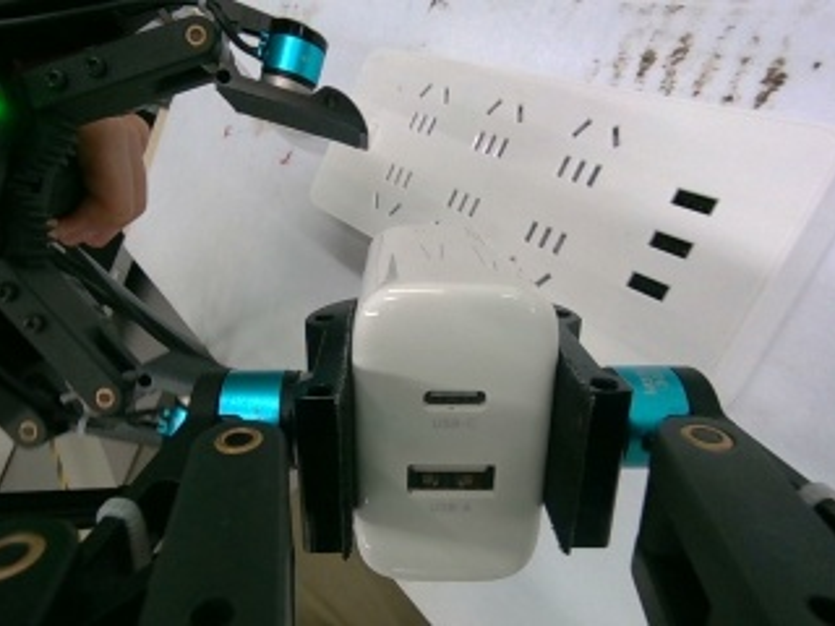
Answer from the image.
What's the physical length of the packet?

I can't spot any packet.

